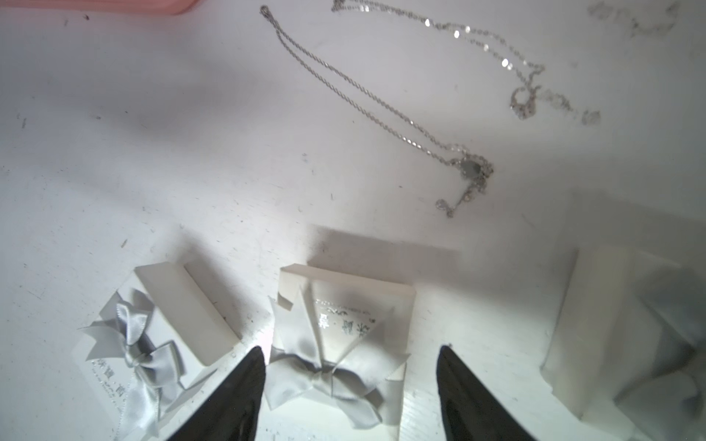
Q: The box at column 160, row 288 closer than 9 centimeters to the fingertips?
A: No
